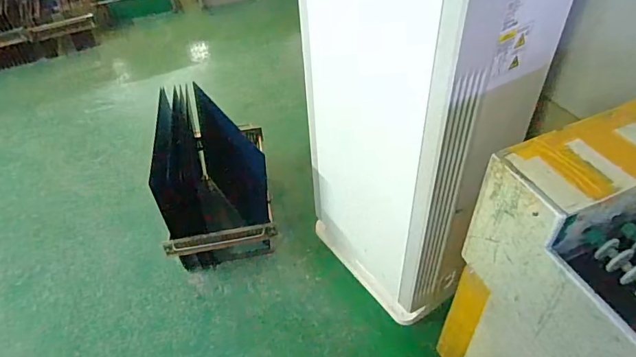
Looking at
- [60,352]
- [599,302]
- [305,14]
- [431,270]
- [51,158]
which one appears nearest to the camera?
[599,302]

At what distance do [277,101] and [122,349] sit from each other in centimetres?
156.0

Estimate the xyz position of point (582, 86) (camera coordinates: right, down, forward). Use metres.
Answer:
(0.759, -0.265, 1.298)

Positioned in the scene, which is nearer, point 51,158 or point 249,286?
point 249,286

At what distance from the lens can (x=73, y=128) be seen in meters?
2.604

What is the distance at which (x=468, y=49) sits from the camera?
87.7cm

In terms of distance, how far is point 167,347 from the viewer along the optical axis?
1.616 m

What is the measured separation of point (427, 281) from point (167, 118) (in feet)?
3.607

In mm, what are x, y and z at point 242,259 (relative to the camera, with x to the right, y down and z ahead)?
(-314, 337, 1891)

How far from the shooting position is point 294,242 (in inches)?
76.95

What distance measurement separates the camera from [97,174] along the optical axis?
2276 millimetres

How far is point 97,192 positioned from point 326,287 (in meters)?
1.210

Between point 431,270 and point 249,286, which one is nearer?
point 431,270

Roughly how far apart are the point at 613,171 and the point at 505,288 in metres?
0.253

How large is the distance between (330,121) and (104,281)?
1147 mm

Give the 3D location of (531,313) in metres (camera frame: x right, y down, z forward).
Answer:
(0.344, 0.217, 0.729)

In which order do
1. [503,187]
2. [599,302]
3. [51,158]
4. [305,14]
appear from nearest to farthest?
[599,302]
[503,187]
[305,14]
[51,158]

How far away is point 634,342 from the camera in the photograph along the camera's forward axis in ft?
1.814

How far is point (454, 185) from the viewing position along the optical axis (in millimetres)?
1179

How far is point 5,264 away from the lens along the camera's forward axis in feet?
6.295

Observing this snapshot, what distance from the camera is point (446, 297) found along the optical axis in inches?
63.03

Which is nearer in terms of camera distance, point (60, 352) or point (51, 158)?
point (60, 352)

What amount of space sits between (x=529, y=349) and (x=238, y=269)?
50.90 inches
